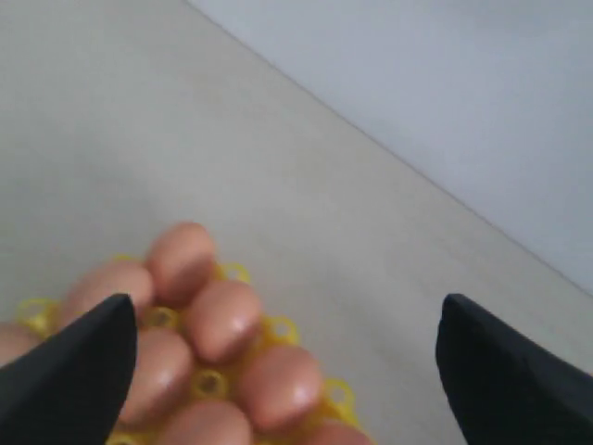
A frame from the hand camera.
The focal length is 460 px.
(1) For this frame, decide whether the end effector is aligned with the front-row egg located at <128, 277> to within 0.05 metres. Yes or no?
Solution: no
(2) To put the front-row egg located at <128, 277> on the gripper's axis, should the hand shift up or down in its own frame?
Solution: down
